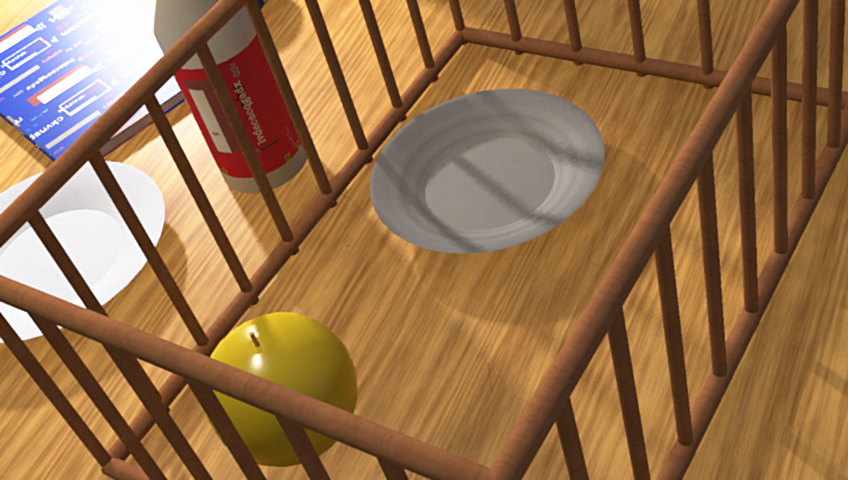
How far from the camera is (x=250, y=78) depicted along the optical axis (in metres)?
0.74

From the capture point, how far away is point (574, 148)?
2.437 feet

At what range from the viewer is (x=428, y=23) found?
899 mm

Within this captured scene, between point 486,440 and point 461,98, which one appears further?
point 461,98

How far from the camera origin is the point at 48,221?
2.723ft

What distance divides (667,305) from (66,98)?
1.975 ft

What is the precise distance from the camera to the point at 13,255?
81.2 cm

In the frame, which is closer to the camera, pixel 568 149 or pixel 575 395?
pixel 575 395

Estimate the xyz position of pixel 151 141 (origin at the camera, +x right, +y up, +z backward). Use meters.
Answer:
(-0.209, 0.076, -0.876)

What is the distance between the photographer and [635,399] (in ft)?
1.58

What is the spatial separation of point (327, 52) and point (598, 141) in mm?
183

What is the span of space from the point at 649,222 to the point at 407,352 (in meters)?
0.25

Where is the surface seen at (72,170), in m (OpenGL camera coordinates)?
(-0.177, 0.035, -0.573)

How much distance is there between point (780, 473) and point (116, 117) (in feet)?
1.25

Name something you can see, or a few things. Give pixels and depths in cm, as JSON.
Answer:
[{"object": "plate", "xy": [487, 171], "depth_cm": 75.9}]

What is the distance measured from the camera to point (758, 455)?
573 mm

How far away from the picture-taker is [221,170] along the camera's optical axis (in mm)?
804

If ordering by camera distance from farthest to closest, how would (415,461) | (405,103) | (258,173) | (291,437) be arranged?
(405,103), (258,173), (291,437), (415,461)
